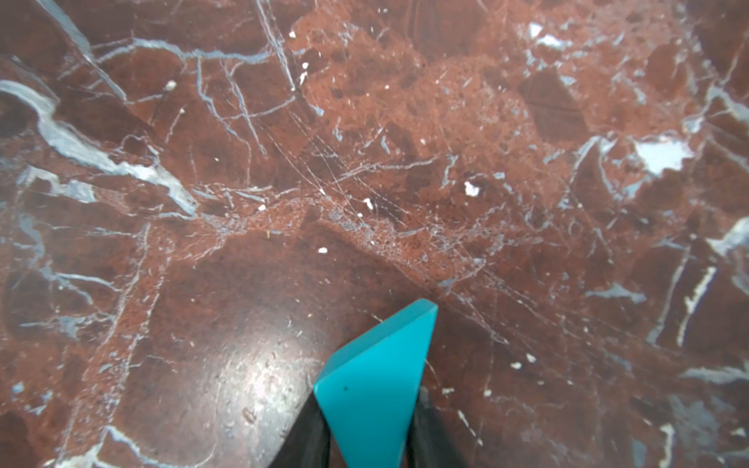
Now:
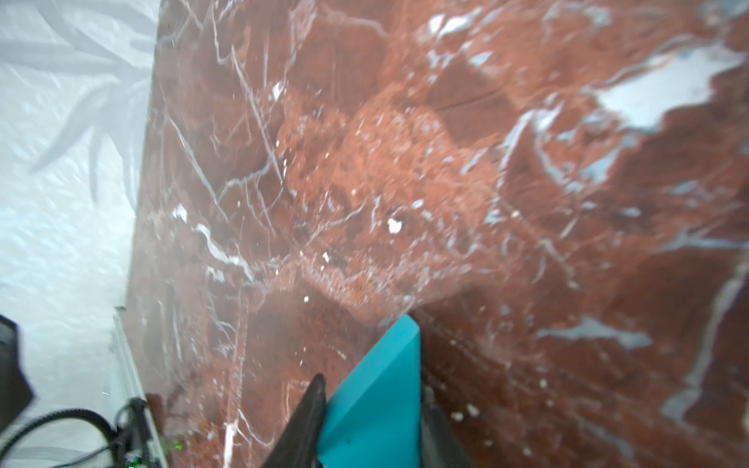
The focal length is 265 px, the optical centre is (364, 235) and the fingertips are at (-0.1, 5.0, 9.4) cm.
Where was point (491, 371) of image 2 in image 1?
[549, 324]
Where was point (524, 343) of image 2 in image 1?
[576, 301]
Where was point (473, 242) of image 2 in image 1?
[547, 220]
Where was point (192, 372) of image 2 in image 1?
out of view
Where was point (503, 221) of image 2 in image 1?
[571, 209]
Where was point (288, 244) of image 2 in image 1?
[296, 174]
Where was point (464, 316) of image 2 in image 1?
[532, 279]
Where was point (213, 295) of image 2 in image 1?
[44, 224]
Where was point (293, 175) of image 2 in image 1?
[320, 88]
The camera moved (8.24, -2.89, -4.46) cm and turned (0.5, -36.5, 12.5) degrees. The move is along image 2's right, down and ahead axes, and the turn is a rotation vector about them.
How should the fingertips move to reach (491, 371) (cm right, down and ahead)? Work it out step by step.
Match in image 1: (549, 324)
Lens distortion: small
With the camera's turn undone = (549, 324) rotated by (-0.5, 36.5, -12.5) degrees = (1230, 326)
Shift in x = 1230 - 491 = 739 px
Pixels from centre = 1230 - 364 = 866 px
Depth = (focal length × move right - pixels from centre × move ahead) / shift = (265 × 8.24 - 866 × (-4.46)) / 739 = (2183.6 - (-3862.36)) / 739 = 6045.96 / 739 = 8.2 cm
Right of the camera ≈ 3.9 cm
Down from the camera ≈ 3.9 cm
From the fingertips = (right, down, depth) - fingertips = (3.9, 3.9, 8.2) - (-0.1, 5.0, 9.4) = (4.0, -1.1, -1.2) cm
Would the fingertips close on that exact spot? maybe
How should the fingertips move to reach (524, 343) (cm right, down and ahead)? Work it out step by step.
Match in image 1: (576, 301)
Lens distortion: small
With the camera's turn undone = (576, 301) rotated by (-0.5, 36.5, -12.5) degrees = (1430, 252)
Shift in x = 1430 - 524 = 906 px
Pixels from centre = 1430 - 364 = 1066 px
Depth = (focal length × move right - pixels from centre × move ahead) / shift = (265 × 8.24 - 1066 × (-4.46)) / 906 = (2183.6 - (-4754.36)) / 906 = 6937.96 / 906 = 7.7 cm
Right of the camera ≈ 4.6 cm
Down from the camera ≈ 2.9 cm
From the fingertips = (right, down, depth) - fingertips = (4.6, 2.9, 7.7) - (-0.1, 5.0, 9.4) = (4.7, -2.1, -1.7) cm
Would the fingertips close on that exact spot? no
